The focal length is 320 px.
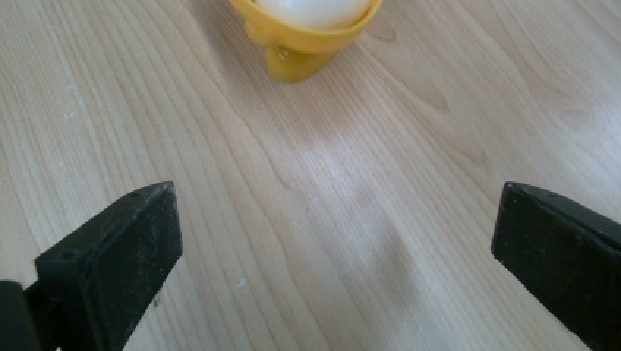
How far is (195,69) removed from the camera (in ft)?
0.570

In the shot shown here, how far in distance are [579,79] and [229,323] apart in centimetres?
22.1

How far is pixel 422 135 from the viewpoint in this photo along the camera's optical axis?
0.539 ft

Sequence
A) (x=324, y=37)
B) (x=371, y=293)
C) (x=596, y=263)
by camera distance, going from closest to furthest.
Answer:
(x=596, y=263), (x=324, y=37), (x=371, y=293)

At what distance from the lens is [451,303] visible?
14.2cm

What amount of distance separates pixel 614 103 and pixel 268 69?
18.6cm

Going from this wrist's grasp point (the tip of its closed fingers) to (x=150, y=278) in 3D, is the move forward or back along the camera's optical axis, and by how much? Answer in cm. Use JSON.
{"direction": "back", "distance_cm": 3.7}

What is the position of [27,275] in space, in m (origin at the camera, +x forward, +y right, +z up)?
(0.145, -0.130, -0.046)

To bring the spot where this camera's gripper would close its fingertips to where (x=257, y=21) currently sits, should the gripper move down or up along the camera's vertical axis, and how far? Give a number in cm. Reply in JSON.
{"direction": "up", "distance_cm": 6.8}

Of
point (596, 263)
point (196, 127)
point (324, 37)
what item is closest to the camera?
point (596, 263)

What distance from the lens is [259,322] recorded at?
140mm

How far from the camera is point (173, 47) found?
177 millimetres

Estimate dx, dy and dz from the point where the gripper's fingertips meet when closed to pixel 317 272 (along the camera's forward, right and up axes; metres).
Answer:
(0.034, -0.006, -0.038)

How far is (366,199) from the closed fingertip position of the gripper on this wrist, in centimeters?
4.7

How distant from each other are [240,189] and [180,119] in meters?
0.050

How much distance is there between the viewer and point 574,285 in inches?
2.61

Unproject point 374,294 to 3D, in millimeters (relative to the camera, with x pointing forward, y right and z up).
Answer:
(143, 29, -54)

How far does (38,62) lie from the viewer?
0.175m

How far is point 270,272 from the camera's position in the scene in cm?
14.6

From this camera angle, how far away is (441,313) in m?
0.141

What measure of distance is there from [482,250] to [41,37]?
0.261 metres

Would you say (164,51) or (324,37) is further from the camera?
(164,51)

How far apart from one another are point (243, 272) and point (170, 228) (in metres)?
0.068

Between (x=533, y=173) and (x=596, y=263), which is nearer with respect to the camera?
(x=596, y=263)

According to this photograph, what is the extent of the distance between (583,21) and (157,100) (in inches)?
9.65

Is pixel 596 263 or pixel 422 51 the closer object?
pixel 596 263

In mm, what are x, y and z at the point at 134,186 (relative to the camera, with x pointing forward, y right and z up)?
(156, -87, -6)
